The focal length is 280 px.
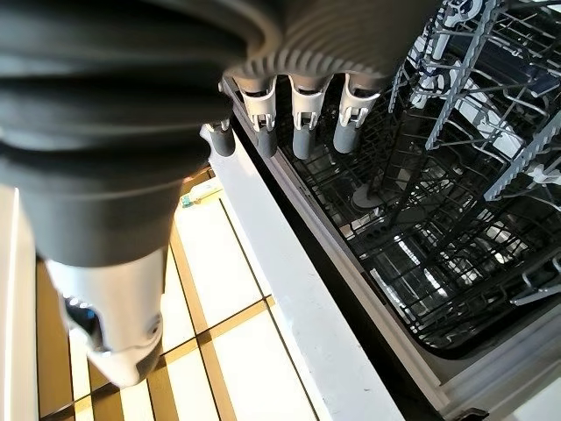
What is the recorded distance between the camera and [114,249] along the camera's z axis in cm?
5.8

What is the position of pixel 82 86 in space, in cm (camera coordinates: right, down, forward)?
(-3.0, -2.2, 4.5)

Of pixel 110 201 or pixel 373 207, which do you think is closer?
pixel 110 201

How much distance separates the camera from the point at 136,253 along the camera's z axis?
0.06 meters

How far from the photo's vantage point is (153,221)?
0.199ft

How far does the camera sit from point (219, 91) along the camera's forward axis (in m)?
0.06

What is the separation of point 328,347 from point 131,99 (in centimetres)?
18.1

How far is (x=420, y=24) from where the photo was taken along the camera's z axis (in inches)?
2.64

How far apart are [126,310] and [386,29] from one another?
0.09 m

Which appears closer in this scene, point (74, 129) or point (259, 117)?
point (74, 129)

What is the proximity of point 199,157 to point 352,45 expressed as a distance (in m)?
0.05

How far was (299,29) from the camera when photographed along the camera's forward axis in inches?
2.37

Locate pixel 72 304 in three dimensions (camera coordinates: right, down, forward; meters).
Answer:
(-0.045, 0.018, 0.064)

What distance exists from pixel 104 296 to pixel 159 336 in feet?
0.08

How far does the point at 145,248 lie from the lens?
0.205 ft

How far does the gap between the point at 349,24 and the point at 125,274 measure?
0.246 feet

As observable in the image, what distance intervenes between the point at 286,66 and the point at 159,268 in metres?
0.06

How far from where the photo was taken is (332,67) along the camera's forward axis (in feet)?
0.24

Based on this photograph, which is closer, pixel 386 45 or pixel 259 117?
pixel 386 45

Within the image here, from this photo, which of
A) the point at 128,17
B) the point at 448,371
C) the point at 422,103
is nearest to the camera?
the point at 128,17

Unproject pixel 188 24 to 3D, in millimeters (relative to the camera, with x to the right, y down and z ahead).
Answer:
(-13, -33, 47)

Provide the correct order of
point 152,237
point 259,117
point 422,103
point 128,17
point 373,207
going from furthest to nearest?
point 373,207
point 422,103
point 259,117
point 152,237
point 128,17

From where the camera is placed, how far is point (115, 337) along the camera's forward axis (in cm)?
6.9
